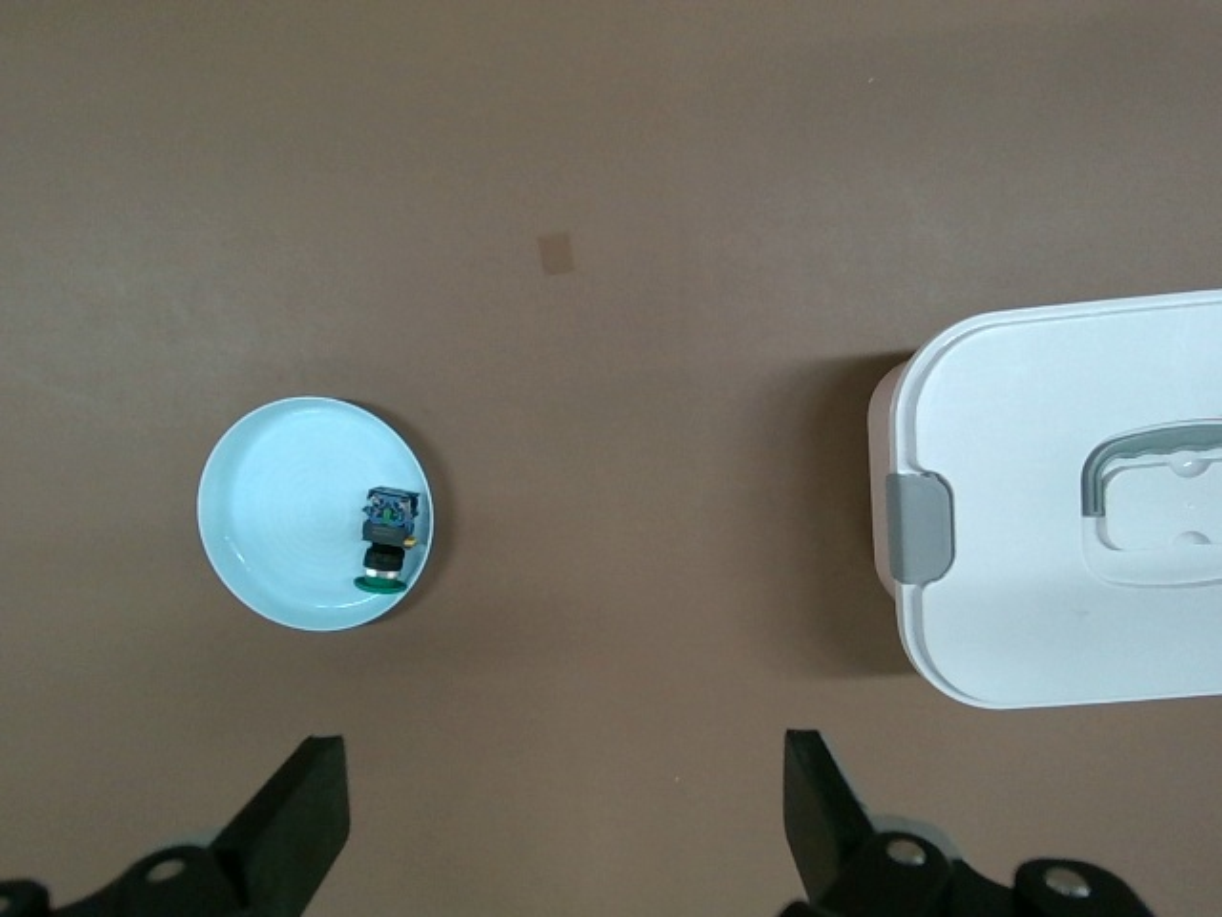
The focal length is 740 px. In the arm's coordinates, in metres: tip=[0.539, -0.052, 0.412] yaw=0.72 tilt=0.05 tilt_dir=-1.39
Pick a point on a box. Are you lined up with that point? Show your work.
Box: at (1070, 516)
Going straight down, the gripper lands at: (618, 474)
Gap right in the image ≈ 0.267 m
Gap up in the image ≈ -0.008 m
Image right, in the arm's axes = (cos(yaw), sin(yaw)) = (cos(0.72), sin(0.72)) = (0.752, 0.659)
Image up, in the arm's axes = (-sin(yaw), cos(yaw)) = (-0.659, 0.752)
Move = gap right × image right + gap up × image up = 0.267 × (0.752, 0.659) + (-0.008) × (-0.659, 0.752) = (0.206, 0.170) m
Target = tip + move = (0.539, -0.052) + (0.206, 0.170) = (0.745, 0.118) m
Distance to move = √(0.206² + 0.170²) = 0.267 m
Lined up (within 0.02 m)? 0.267 ≥ 0.02, so no
